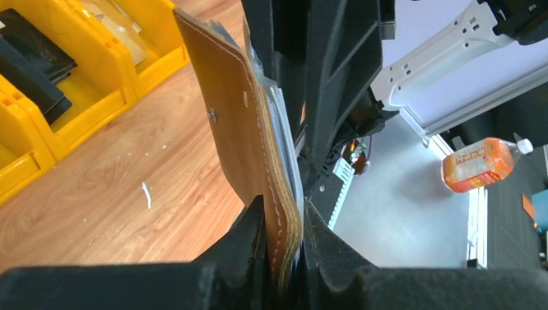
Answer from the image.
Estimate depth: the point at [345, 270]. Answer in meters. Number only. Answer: 0.076
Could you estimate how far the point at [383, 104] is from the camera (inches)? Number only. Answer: 22.0
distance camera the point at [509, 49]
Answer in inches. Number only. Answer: 28.9
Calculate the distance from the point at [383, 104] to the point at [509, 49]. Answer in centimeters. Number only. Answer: 40.3
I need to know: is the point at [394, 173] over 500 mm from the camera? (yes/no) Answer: Yes
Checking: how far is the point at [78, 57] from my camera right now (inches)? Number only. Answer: 16.7
